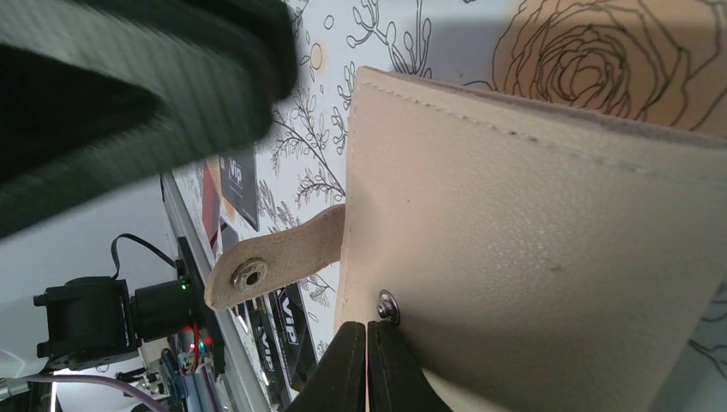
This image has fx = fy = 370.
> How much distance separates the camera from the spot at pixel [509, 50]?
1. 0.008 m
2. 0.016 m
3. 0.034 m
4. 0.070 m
4. 0.070 m
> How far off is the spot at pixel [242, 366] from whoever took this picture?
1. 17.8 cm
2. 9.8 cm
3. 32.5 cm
3. 32.5 cm
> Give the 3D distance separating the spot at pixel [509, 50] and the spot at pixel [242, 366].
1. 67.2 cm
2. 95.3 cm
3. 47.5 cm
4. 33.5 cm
4. 33.5 cm
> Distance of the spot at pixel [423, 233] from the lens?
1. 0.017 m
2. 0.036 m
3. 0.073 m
3. 0.073 m
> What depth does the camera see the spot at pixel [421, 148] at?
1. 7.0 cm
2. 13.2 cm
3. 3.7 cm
1. 7.0 cm
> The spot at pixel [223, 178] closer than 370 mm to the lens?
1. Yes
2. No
1. Yes
